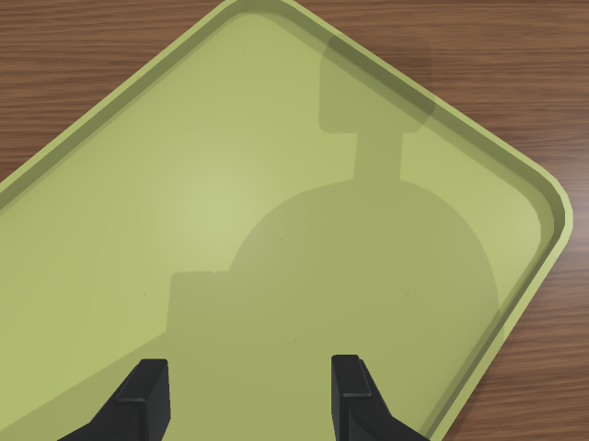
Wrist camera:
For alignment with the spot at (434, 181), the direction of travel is right.
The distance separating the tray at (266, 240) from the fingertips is 11 cm.
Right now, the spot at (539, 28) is 27 cm from the gripper tips.
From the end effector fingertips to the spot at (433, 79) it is 21 cm.
